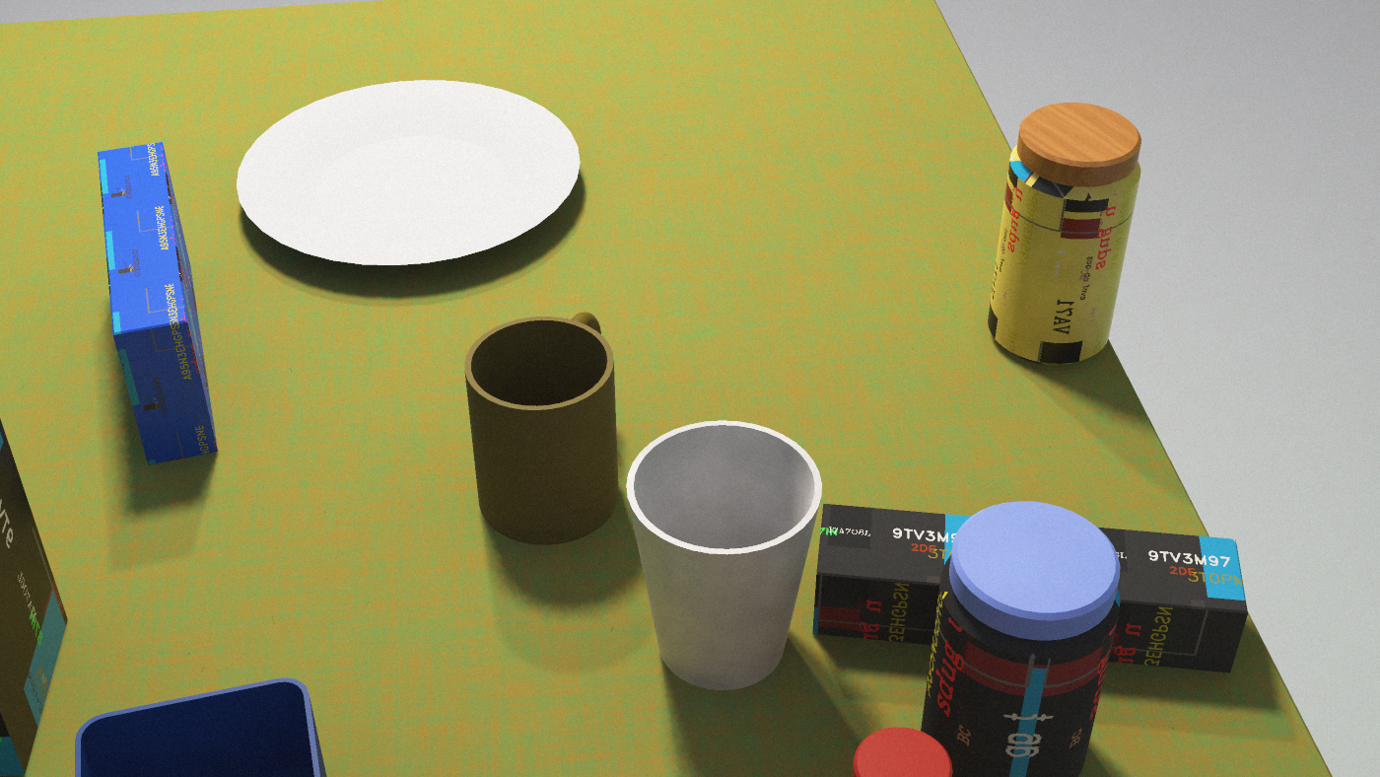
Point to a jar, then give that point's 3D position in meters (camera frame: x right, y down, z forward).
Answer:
(1064, 232), at (0.191, -0.080, 0.887)

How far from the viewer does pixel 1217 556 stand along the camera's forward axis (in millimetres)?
781

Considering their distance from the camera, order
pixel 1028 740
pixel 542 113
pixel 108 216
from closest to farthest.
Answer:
pixel 1028 740, pixel 108 216, pixel 542 113

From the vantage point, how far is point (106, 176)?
0.938 m

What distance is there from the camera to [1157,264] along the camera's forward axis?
7.565 feet

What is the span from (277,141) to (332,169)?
39 millimetres

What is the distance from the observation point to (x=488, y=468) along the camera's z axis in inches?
32.52

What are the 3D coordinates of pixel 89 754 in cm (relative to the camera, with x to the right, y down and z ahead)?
(-23.9, 14.6, 69.1)

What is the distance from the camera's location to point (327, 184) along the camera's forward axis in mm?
1080

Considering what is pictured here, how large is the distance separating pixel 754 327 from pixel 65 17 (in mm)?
2213

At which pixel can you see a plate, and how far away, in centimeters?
(408,173), 109.0 centimeters

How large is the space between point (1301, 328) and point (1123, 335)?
229 millimetres

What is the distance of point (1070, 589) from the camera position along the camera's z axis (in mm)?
659

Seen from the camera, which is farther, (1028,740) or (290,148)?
(290,148)

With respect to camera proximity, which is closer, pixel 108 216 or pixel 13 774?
pixel 13 774

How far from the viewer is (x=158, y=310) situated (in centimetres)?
84.7

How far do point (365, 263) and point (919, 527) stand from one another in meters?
0.374

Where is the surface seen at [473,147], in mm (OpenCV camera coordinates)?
(-139, -154, 1113)

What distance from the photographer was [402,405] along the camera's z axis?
3.030 feet
